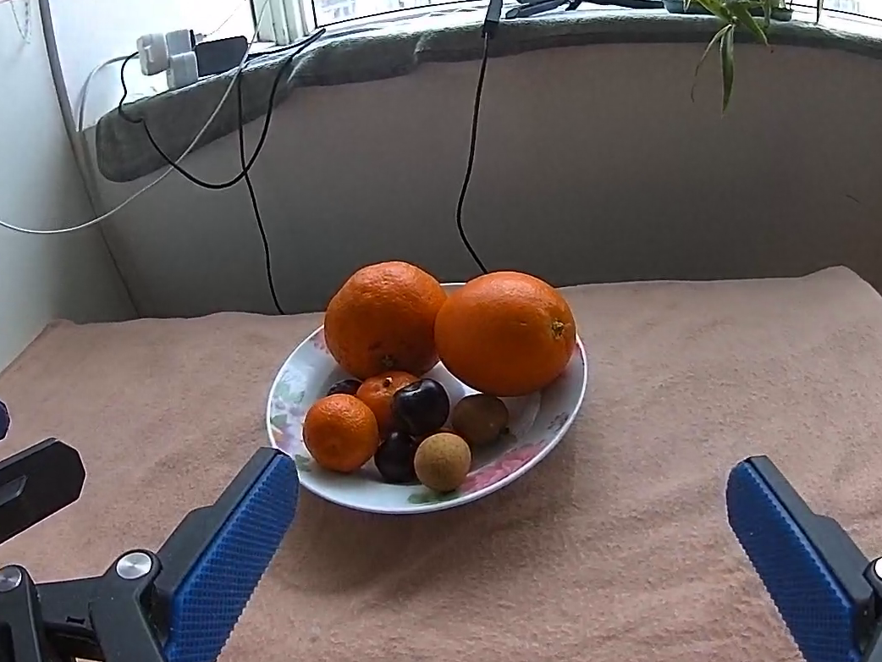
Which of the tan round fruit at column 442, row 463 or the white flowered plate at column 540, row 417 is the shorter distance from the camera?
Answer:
The tan round fruit.
